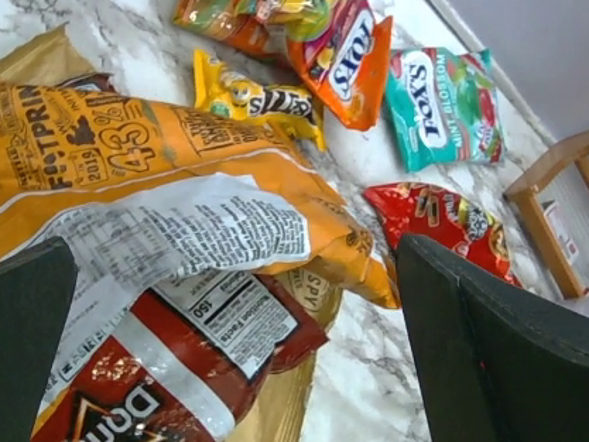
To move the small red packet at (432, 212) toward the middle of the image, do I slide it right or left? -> Left
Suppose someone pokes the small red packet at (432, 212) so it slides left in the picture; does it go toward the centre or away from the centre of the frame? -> Toward the centre
